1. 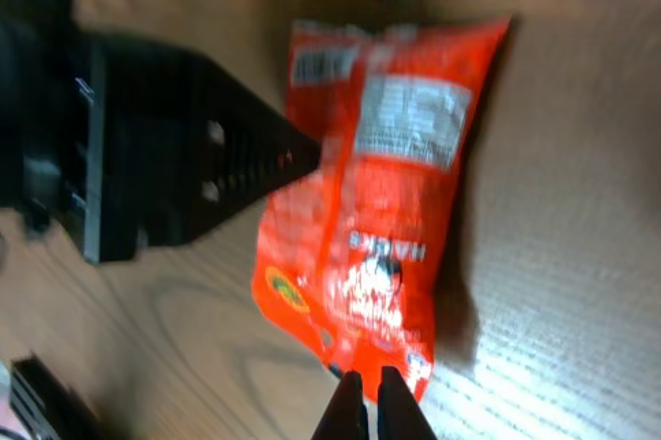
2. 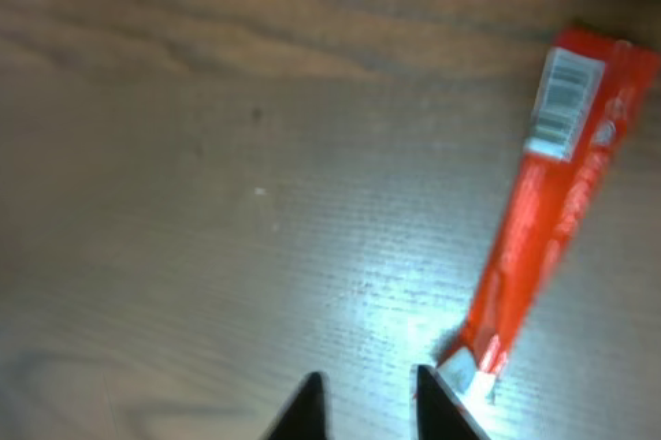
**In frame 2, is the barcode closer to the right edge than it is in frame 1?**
yes

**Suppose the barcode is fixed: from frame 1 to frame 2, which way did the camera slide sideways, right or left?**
left

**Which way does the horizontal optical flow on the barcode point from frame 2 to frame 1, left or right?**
left

